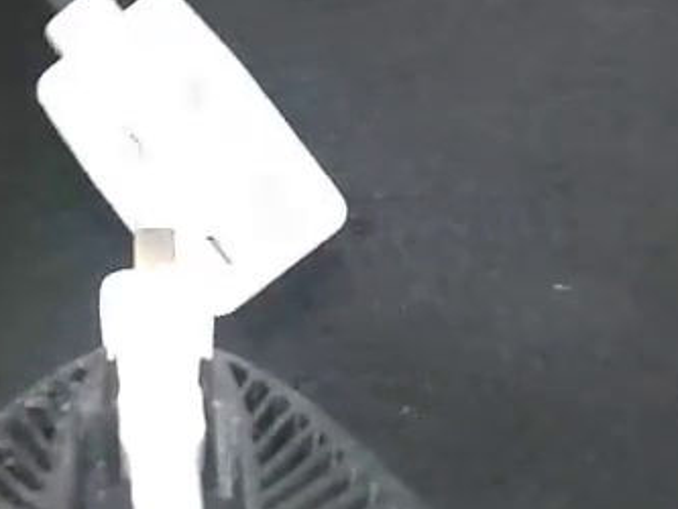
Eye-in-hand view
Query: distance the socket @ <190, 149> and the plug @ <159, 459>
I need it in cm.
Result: 5.7 cm.
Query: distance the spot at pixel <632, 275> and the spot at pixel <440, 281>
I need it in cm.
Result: 3.6 cm.
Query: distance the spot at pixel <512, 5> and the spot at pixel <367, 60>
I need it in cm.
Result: 2.8 cm.
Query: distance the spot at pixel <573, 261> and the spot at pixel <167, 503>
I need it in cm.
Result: 9.4 cm.
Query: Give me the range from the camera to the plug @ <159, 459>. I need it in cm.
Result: 11.8 cm.
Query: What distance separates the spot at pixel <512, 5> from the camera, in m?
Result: 0.174 m.
